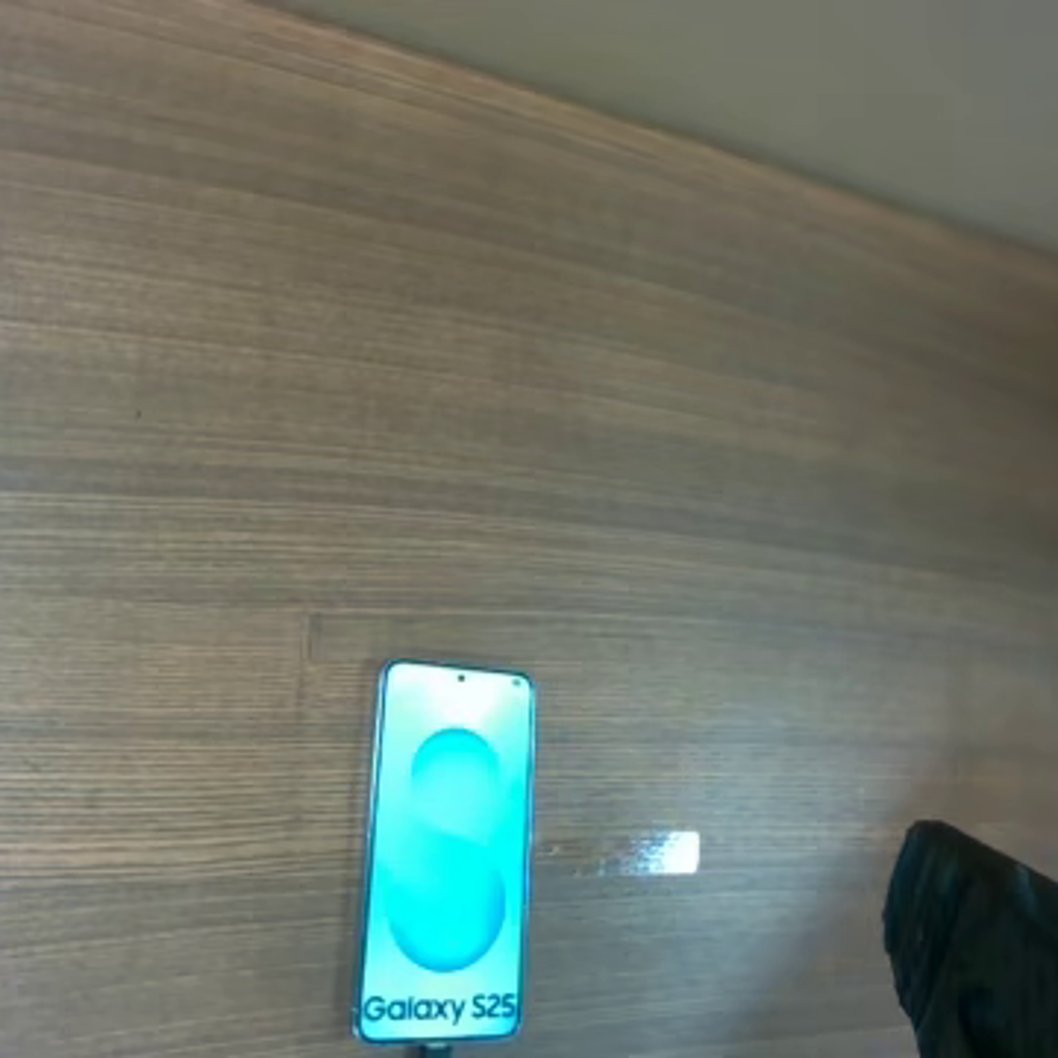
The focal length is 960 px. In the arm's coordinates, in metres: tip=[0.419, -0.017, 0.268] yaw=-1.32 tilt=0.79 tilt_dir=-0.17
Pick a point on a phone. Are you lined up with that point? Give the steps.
Phone: at (451, 803)
Going straight down, the gripper lands at: (143, 799)
Gap right in the image ≈ 0.120 m
Gap up in the image ≈ -0.001 m
Image right, in the arm's axes = (cos(yaw), sin(yaw)) = (cos(-1.32), sin(-1.32)) = (0.248, -0.969)
Image up, in the arm's axes = (-sin(yaw), cos(yaw)) = (0.969, 0.248)
Move = gap right × image right + gap up × image up = 0.120 × (0.248, -0.969) + (-0.001) × (0.969, 0.248) = (0.029, -0.117) m
New position = tip + move = (0.419, -0.017) + (0.029, -0.117) = (0.448, -0.134) m
Length of the move = √(0.029² + (-0.117)²) = 0.121 m
Lined up (within 0.02 m)? 0.121 ≥ 0.02, so no
